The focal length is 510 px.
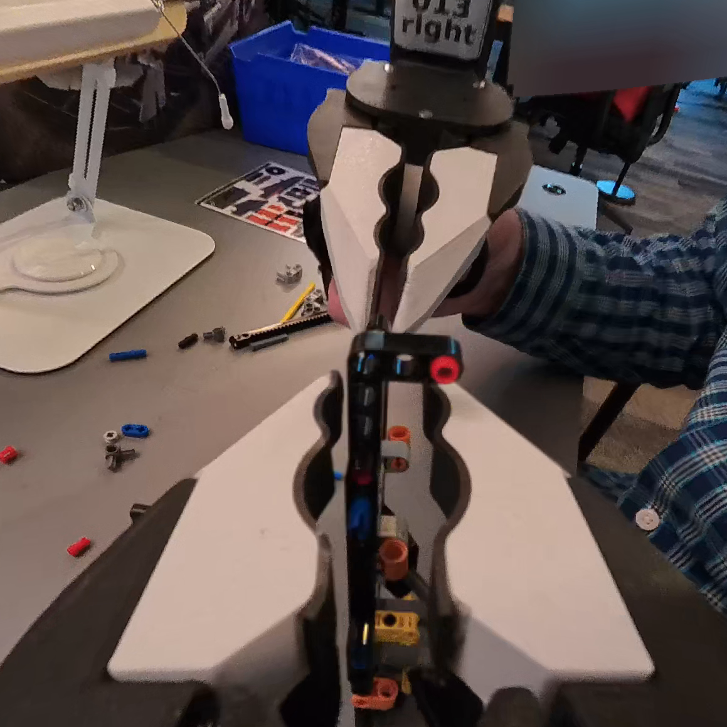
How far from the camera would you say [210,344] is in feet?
1.304

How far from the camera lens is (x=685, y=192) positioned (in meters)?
3.048

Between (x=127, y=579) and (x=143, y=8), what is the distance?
422 millimetres

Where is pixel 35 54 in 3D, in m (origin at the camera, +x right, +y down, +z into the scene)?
(-0.185, -0.171, 0.324)

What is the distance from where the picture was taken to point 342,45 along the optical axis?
80.6 centimetres

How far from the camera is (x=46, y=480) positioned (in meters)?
0.288

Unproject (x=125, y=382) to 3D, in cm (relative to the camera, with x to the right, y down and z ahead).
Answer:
(-16.2, 1.7, 35.5)

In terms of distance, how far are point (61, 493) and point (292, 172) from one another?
49.6 cm

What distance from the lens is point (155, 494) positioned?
289 mm

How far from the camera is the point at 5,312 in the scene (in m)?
0.390

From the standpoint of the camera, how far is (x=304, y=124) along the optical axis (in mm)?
682

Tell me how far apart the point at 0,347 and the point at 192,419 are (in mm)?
146

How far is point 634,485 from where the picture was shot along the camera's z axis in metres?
0.242

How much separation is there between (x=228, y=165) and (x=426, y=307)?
22.12 inches

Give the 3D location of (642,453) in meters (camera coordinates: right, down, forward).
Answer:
(0.797, 0.266, 1.377)

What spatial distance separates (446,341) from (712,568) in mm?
170

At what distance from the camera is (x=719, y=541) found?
188mm
